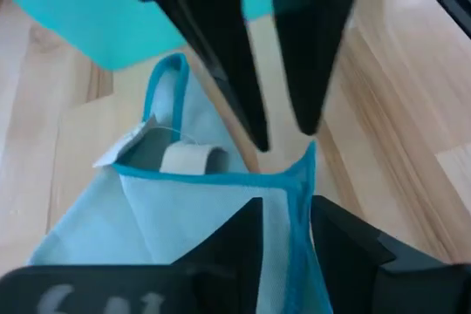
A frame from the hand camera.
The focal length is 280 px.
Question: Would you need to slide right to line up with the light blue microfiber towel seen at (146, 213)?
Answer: No

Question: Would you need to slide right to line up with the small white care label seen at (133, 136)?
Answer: No

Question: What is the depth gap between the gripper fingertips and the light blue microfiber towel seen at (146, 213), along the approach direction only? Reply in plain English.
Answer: The forward offset of the light blue microfiber towel seen at (146, 213) from the gripper's fingertips along the gripper's pointing direction is 0.032 m.

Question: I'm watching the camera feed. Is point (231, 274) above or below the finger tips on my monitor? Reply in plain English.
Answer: Point (231, 274) appears below the finger tips in the image.

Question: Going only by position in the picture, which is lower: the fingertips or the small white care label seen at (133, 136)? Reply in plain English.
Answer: In the picture, the fingertips appear lower than the small white care label seen at (133, 136).

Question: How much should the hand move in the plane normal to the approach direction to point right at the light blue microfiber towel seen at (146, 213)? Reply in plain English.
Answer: In the tool frame, pointing the fingers straight at the light blue microfiber towel seen at (146, 213) calls for a shift of 0.069 m left and 0.021 m down.

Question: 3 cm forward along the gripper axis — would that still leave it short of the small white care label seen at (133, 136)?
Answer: Yes

